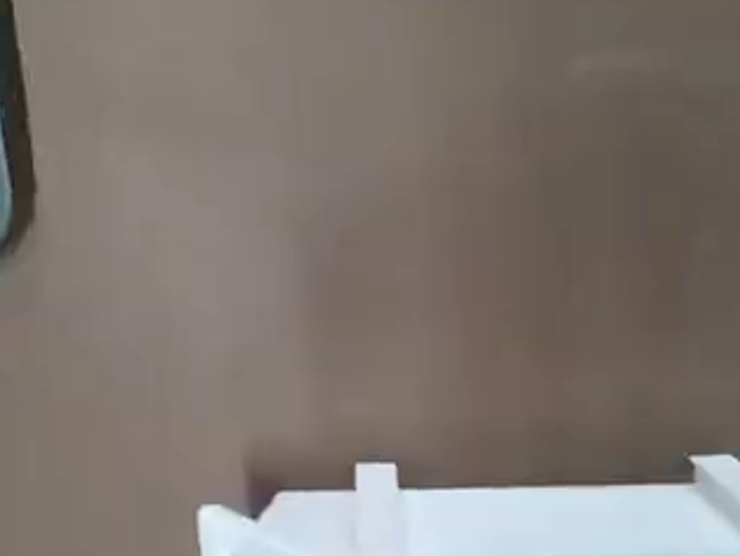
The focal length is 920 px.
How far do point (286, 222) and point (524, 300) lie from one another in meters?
0.098

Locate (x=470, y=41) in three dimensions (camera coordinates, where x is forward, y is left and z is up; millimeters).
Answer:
(357, -37, 87)

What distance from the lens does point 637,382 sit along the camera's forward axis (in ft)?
1.205

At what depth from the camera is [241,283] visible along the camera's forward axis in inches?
14.37

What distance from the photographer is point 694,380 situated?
14.46 inches

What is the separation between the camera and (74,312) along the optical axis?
14.42 inches

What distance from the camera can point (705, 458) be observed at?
36.7 cm

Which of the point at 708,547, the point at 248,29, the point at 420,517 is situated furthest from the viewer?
the point at 248,29

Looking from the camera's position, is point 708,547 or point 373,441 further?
point 373,441

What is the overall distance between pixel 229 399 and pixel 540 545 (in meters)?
0.140

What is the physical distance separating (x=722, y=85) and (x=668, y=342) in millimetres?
98

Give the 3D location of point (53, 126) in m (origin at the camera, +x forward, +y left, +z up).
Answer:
(0.360, 0.125, 0.059)

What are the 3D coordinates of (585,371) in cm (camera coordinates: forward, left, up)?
(36.7, -8.5, -3.8)

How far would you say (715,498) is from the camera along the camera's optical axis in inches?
13.50

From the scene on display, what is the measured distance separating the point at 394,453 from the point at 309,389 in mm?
44

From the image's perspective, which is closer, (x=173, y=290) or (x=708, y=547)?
(x=708, y=547)

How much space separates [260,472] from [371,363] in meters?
0.065

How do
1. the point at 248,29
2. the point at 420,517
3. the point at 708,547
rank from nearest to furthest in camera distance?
the point at 708,547, the point at 420,517, the point at 248,29

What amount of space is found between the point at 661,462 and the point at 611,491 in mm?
25

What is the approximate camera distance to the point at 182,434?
0.370 metres

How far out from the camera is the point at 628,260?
1.193 ft

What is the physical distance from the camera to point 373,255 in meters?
0.364
